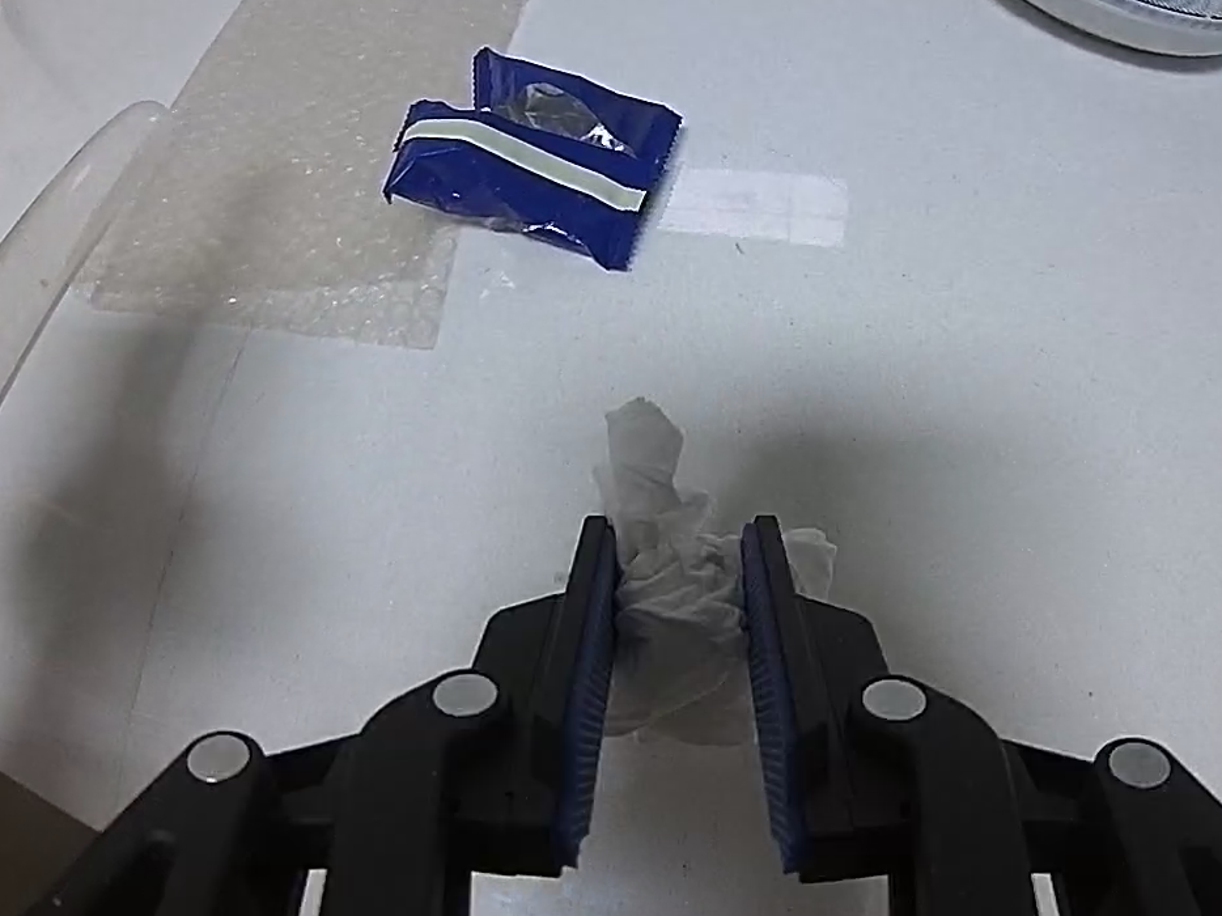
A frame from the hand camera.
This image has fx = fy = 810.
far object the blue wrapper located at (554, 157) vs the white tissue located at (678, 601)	blue wrapper
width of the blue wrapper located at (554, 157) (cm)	5.6
